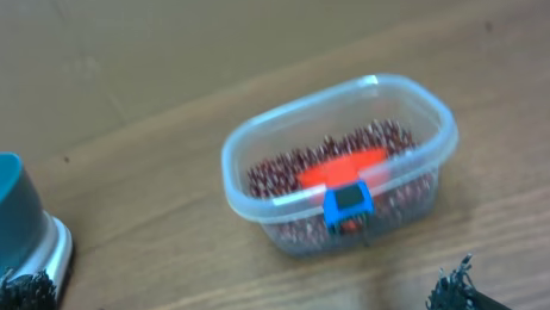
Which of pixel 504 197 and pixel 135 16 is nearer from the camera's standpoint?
pixel 504 197

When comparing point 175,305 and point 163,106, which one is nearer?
point 175,305

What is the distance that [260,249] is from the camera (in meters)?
0.314

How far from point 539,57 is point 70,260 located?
0.518m

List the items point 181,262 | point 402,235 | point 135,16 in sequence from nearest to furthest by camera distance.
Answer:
1. point 402,235
2. point 181,262
3. point 135,16

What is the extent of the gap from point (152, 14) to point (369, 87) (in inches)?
13.95

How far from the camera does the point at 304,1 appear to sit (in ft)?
1.823

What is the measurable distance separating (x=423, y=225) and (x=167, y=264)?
0.688 ft

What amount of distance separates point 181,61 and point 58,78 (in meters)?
0.186

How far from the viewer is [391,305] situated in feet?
0.805

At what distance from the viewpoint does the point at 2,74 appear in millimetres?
537

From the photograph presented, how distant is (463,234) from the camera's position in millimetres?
271

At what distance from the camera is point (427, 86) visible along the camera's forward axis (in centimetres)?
43.2

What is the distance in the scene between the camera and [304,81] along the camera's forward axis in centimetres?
53.6

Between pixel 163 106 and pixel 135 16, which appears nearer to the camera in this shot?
pixel 135 16

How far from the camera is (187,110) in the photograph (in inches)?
22.86

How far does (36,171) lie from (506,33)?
0.673m

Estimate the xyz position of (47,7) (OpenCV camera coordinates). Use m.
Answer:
(-0.312, -0.201, 0.502)

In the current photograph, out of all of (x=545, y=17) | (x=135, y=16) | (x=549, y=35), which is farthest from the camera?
(x=135, y=16)

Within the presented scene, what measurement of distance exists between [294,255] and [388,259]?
0.219 ft

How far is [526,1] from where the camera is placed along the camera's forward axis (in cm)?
52.2

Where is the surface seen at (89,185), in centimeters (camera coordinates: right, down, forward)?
(-24.3, 4.0, 48.8)

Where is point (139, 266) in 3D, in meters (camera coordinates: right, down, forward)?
(-0.122, 0.100, 0.338)
